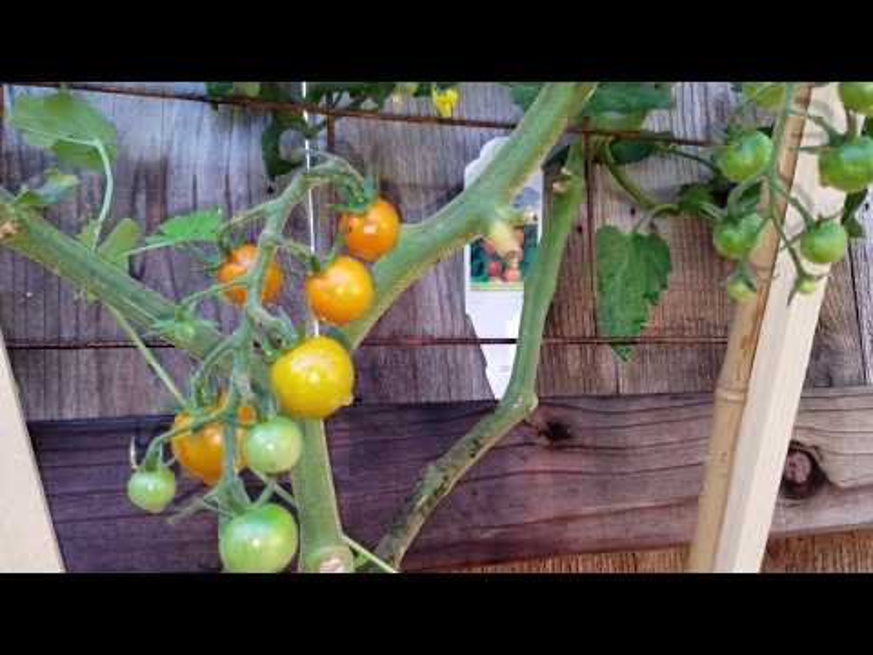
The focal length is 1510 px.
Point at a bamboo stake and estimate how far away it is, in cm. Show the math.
Pixel: (739, 373)
Opposite edges: (695, 570), (801, 90)
Size in pixels = √((801 − 695)² + (570 − 90)²) = 492 px
Actual size ≈ 23.5 cm
Depth = focal length × actual size / size in pixels = 1510 × 23.5 / 492 = 72.1 cm
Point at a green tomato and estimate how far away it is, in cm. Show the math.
Pixel: (259, 541)
Opposite edges: (220, 555), (295, 524)
Size in pixels = √((295 − 220)² + (555 − 524)²) = 81 px
Actual size ≈ 2.7 cm
Depth = focal length × actual size / size in pixels = 1510 × 2.7 / 81 = 50.3 cm
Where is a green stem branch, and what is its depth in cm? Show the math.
Pixel: (519, 377)
Opposite edges: (399, 563), (581, 144)
Size in pixels = √((581 − 399)² + (563 − 144)²) = 457 px
Actual size ≈ 21.9 cm
Depth = focal length × actual size / size in pixels = 1510 × 21.9 / 457 = 72.4 cm
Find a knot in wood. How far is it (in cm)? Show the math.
Pixel: (801, 475)
Opposite edges: (801, 448), (801, 499)
Size in pixels = 499 − 448 = 51 px
Actual size ≈ 2.9 cm
Depth = focal length × actual size / size in pixels = 1510 × 2.9 / 51 = 85.9 cm
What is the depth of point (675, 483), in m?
0.831
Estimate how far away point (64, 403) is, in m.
0.747
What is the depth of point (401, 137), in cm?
83.2
